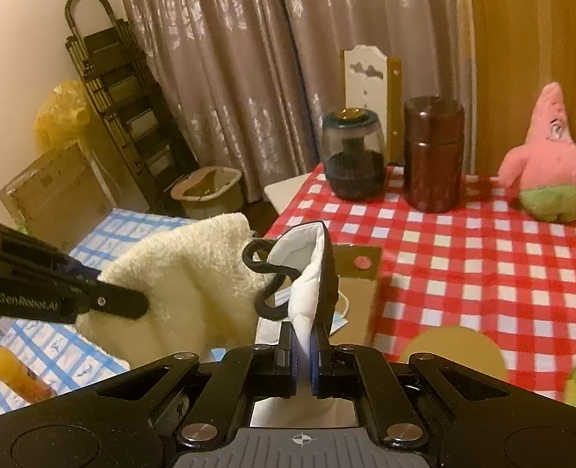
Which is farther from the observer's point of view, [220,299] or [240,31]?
[240,31]

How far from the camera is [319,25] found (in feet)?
4.611

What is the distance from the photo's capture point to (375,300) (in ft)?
1.391

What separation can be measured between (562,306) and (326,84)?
1.473 m

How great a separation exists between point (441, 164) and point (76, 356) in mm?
1061

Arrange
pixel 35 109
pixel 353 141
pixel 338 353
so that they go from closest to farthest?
1. pixel 338 353
2. pixel 353 141
3. pixel 35 109

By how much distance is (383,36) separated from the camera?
1324mm

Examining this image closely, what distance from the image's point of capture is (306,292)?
0.132 metres

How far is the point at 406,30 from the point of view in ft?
4.079

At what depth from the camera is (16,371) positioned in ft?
2.092

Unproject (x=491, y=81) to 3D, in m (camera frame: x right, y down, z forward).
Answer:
(0.385, -0.297, 0.542)

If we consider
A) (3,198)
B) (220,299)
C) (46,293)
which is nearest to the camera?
(46,293)

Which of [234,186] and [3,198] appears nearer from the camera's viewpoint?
[3,198]

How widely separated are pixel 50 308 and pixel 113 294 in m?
0.055

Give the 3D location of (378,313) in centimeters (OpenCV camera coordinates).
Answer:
(12.4, 10.9, 46.0)

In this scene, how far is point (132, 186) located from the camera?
1996mm

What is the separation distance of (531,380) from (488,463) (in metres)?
0.396

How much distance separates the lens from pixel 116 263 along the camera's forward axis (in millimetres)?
212

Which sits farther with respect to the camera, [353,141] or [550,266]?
[353,141]

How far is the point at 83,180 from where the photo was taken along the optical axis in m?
1.388

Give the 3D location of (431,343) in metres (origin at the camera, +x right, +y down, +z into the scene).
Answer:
(0.117, 0.089, 0.259)

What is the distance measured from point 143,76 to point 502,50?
2.123 metres

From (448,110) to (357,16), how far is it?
1.058 m
